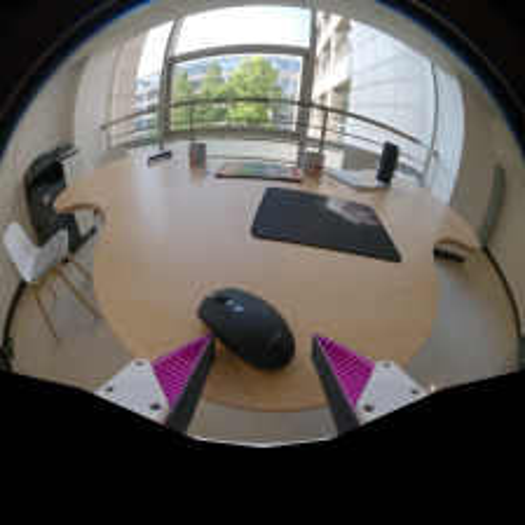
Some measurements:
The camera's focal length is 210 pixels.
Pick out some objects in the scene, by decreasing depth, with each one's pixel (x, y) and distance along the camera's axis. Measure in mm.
white chair: [355, 158]; 1389 mm
white chair: [111, 155]; 1176 mm
black speaker: [390, 153]; 705 mm
printed cup: [198, 153]; 670 mm
printed cup: [312, 162]; 632 mm
colorful book: [230, 169]; 632 mm
black mouse pad: [322, 221]; 409 mm
black computer mouse: [244, 322]; 180 mm

